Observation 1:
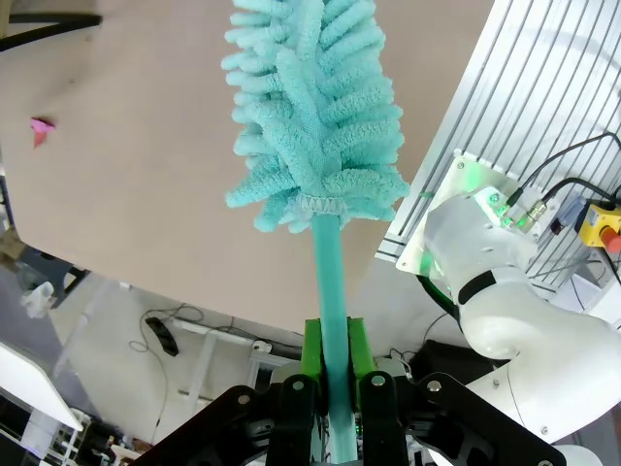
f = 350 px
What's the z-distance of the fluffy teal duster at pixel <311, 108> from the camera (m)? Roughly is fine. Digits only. 0.10
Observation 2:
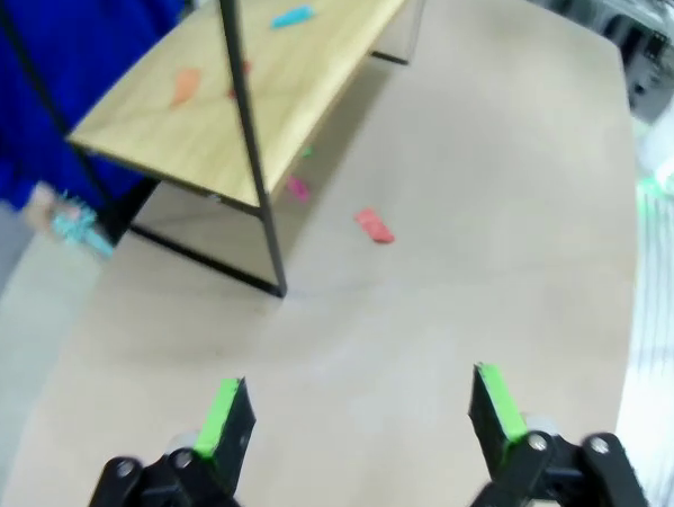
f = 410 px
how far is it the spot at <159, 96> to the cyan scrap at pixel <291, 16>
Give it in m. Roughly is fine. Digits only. 0.15
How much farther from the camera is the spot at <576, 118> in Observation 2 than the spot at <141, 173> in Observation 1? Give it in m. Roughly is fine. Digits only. 0.14
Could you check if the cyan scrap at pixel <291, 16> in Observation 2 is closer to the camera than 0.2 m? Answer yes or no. no
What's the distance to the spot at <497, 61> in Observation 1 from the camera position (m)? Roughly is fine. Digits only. 0.42
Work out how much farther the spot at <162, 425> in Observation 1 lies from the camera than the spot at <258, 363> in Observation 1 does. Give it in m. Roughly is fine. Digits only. 1.29
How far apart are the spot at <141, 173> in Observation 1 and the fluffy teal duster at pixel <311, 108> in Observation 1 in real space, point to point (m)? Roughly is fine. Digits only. 0.37
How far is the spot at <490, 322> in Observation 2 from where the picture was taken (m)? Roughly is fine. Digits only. 0.40
